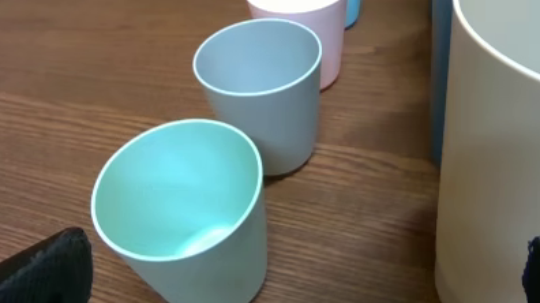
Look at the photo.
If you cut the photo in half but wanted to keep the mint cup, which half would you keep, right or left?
Left.
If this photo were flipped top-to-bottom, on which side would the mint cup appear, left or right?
Left.
